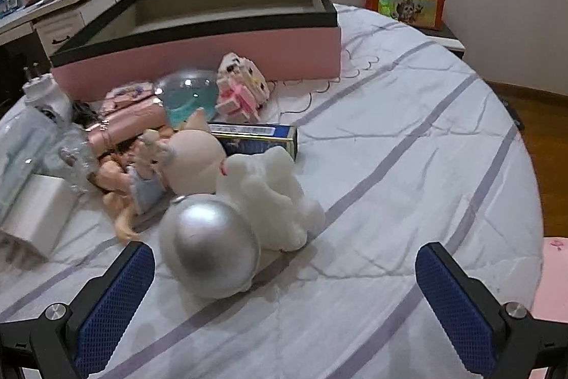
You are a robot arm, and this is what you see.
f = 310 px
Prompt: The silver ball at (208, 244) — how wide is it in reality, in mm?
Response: 44

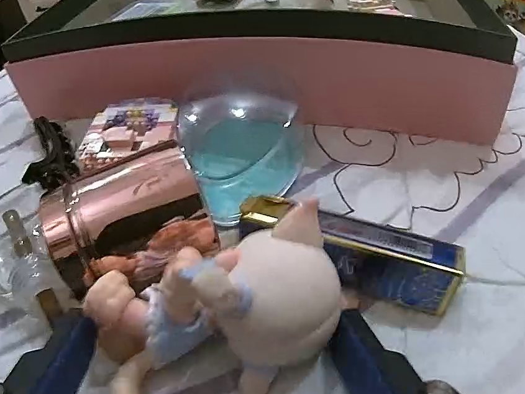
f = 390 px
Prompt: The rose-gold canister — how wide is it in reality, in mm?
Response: 50

